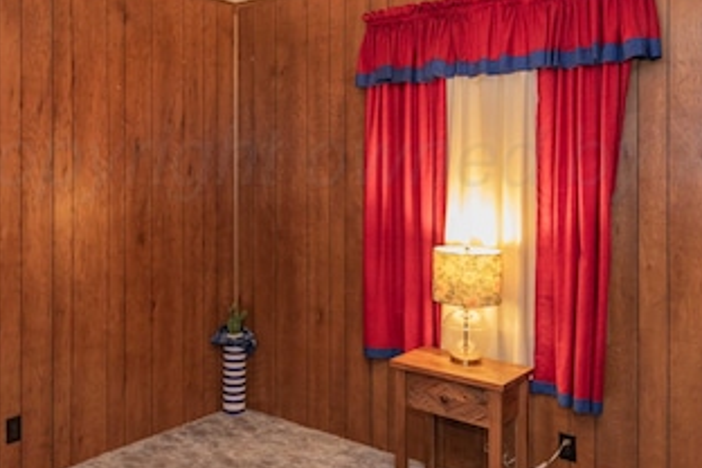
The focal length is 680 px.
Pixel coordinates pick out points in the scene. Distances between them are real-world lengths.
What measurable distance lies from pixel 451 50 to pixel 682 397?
169 centimetres

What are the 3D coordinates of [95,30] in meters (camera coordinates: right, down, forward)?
(-1.26, -1.00, 3.17)

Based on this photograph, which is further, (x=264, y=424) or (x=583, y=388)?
(x=264, y=424)

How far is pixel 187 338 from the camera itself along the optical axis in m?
3.87

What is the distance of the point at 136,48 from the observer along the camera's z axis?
3.39 meters

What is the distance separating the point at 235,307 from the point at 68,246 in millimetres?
1209

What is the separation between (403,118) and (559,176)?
79cm

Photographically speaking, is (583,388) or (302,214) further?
(302,214)

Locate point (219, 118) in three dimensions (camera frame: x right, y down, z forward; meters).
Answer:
(-0.79, -0.69, 3.96)

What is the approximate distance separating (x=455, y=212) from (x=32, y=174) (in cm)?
196

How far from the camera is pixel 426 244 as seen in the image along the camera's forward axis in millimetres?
3373

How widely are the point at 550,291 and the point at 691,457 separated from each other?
0.76 m

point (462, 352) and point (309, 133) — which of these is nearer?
point (462, 352)

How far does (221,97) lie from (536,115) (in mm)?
1843

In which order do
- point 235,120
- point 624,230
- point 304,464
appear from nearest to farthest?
point 624,230, point 304,464, point 235,120

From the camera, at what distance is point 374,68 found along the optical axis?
3.42 meters

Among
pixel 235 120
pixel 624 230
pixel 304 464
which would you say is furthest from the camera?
pixel 235 120

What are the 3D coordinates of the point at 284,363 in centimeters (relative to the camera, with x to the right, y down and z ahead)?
(-40, 73, 399)

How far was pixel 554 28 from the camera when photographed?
9.57 ft

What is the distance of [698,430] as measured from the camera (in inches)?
112

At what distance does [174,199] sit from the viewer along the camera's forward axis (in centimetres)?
371

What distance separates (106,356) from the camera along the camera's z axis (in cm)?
340

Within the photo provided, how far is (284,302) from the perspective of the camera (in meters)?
3.96
